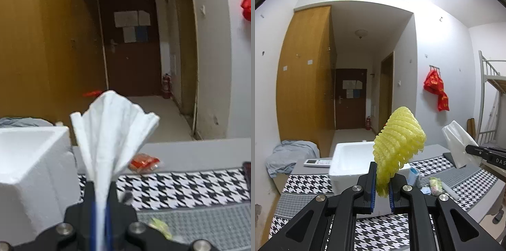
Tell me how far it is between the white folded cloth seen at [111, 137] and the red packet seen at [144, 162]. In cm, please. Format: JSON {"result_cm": 38.2}
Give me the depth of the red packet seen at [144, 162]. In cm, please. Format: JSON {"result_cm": 50.0}
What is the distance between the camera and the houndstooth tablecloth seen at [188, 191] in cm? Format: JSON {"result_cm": 42.0}
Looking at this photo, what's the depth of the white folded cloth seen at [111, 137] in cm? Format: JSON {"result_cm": 13.0}
